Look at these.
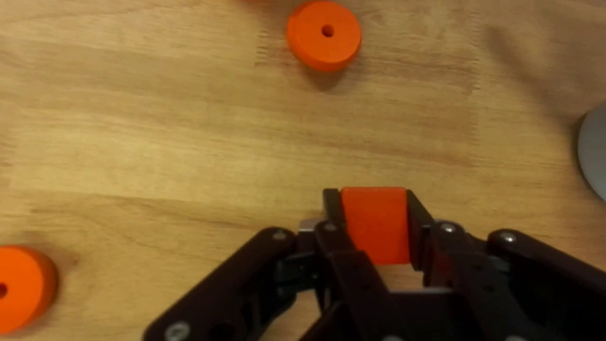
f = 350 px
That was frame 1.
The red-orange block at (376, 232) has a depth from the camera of 5.8 inches.
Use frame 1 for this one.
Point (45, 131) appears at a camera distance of 6.7 inches.
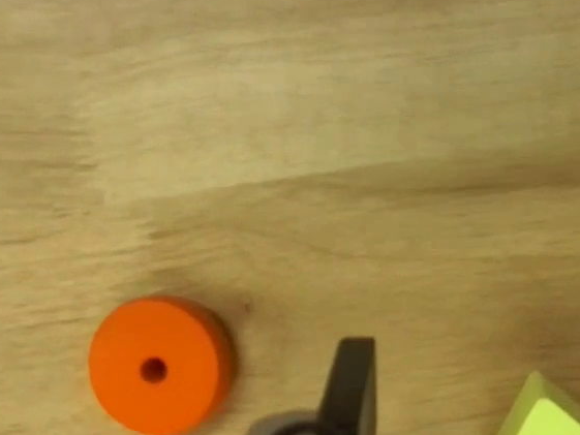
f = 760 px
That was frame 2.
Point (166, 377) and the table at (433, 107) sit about 3.8 inches from each other.
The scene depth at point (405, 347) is 7.7 inches.
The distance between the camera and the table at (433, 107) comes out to 7.7 inches.
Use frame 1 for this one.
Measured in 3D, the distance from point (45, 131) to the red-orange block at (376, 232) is 6.5 inches.
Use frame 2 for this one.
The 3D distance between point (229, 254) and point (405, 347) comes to 2.1 inches.
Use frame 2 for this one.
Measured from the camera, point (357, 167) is 7.9 inches away.
